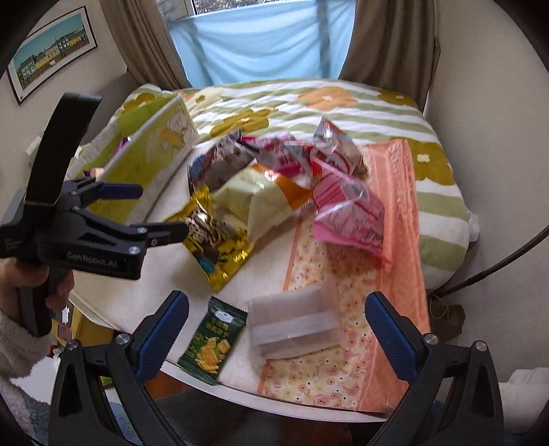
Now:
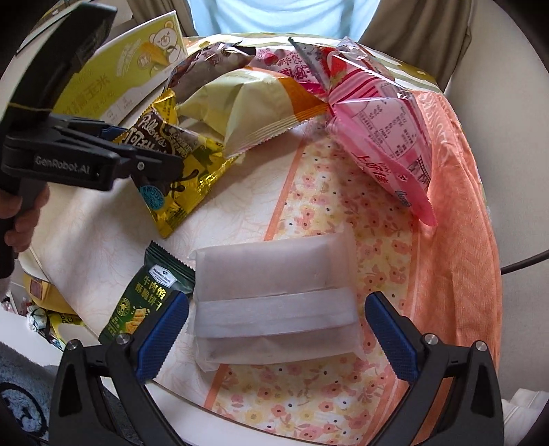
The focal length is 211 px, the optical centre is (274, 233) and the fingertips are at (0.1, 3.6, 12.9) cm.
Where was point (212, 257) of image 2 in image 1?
[257, 303]
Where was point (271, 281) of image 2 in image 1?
[290, 311]
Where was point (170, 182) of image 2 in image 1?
[217, 256]
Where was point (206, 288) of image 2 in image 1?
[256, 320]
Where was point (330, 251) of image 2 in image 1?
[321, 292]
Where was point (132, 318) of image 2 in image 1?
[206, 344]
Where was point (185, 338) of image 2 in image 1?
[243, 350]
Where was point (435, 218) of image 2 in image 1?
[389, 260]
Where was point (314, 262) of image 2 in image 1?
[312, 299]
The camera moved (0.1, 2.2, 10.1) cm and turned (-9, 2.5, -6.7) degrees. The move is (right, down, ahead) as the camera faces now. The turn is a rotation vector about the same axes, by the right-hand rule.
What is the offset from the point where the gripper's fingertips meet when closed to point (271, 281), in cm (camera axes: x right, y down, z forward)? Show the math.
Match in image 1: (290, 311)
Lens distortion: small
Without the rotation = (290, 311) rotated by (9, -2.5, 6.7) degrees = (273, 276)
Parallax in y = 276 - 281 = -5 px, too small to triangulate
Estimated depth ≈ 10.8 cm
Right of the camera = (x - centre x) * depth / focal length = (271 - 274) * 10.8 / 211 = -0.2 cm
Down from the camera = (y - centre y) * depth / focal length = (281 - 233) * 10.8 / 211 = 2.5 cm
From the fingertips = (right, down, depth) - fingertips = (-0.2, 2.5, 10.8) - (0.1, 3.6, 12.9) = (-0.3, -1.1, -2.1) cm
Between the fingers? maybe
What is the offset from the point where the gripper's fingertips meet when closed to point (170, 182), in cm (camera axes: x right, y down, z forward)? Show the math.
Match in image 1: (217, 256)
Lens distortion: too large to triangulate
Estimated depth ≈ 14.0 cm
Right of the camera ≈ -7.8 cm
Down from the camera ≈ -3.8 cm
From the fingertips = (right, down, depth) - fingertips = (-7.8, -3.8, 14.0) - (0.1, 3.6, 12.9) = (-7.9, -7.4, 1.1) cm
Between the fingers? no
